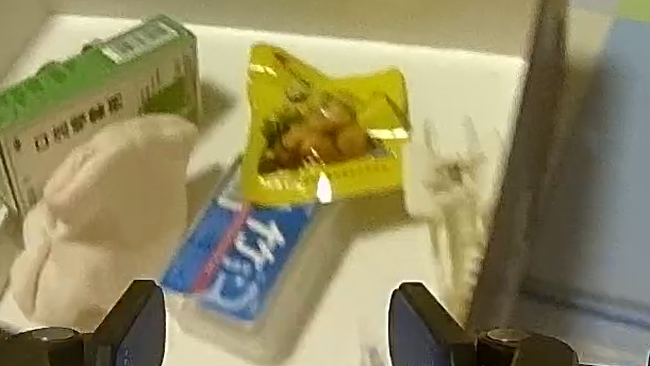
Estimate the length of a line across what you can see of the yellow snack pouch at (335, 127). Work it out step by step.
Real size ≈ 6.9 cm
Opposite edges: (251, 123), (409, 132)
Size in the image = sqrt((409 - 251)^2 + (132 - 123)^2) = 158 px
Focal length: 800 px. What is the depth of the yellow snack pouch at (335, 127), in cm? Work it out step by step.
Depth = focal length * real size / size in the image = 800 * 6.9 / 158 = 34.9 cm
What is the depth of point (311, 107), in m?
0.36
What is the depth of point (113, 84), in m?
0.36
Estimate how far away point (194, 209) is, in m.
0.38
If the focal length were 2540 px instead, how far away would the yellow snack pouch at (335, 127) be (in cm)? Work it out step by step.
Depth = focal length * real size / size in the image = 2540 * 6.9 / 158 = 110.9 cm
